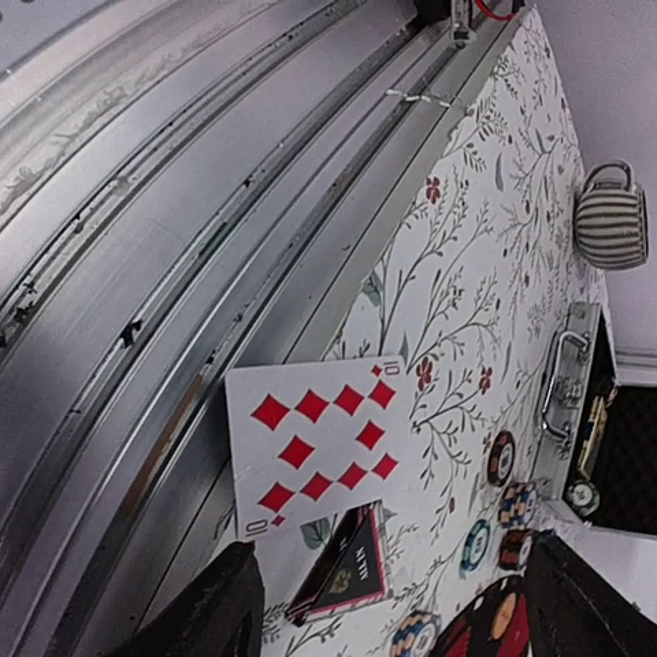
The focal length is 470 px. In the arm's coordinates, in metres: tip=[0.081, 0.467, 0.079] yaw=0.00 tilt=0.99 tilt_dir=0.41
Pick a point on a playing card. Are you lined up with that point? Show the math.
Playing card: pixel (320, 430)
Going straight down, the gripper lands at: (209, 482)
Error right in the image ≈ 0.044 m
Error up in the image ≈ 0.008 m
Image right, in the arm's axes = (cos(yaw), sin(yaw)) = (cos(0.00), sin(0.00)) = (1.000, 0.000)
Image up, in the arm's axes = (-sin(yaw), cos(yaw)) = (0.000, 1.000)
Move = error right * image right + error up * image up = 0.044 * (1.000, 0.000) + 0.008 * (0.000, 1.000) = (0.044, 0.008) m
Goal = tip + move = (0.081, 0.467) + (0.044, 0.008) = (0.125, 0.475) m
Distance to move = sqrt(0.044^2 + 0.008^2) = 0.045 m
Lined up (within 0.02 m)? 0.045 >= 0.02, so no
